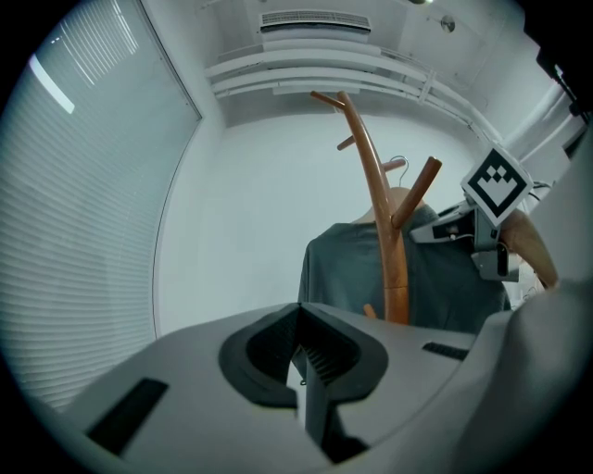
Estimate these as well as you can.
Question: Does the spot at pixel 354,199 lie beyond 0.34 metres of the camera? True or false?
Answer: true

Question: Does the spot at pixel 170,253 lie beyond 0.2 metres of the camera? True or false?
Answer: true

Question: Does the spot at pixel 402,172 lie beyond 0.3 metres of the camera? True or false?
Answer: true

